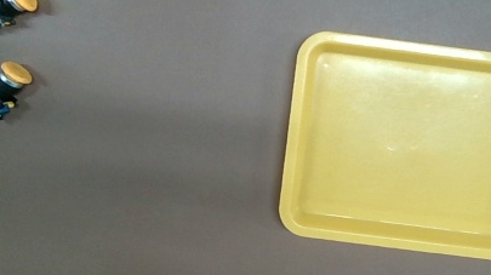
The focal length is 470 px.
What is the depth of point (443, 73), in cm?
60.2
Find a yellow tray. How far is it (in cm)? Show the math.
Pixel: (295, 142)
Endpoints: (407, 250), (434, 44)
Size in the image = sqrt((434 - 407)^2 + (250 - 44)^2) = 208 px
Physical size: about 26.6 cm
Distance = focal length * physical size / size in the image = 470 * 26.6 / 208 = 60.1 cm
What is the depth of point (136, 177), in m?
0.634
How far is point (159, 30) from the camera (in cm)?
60.2
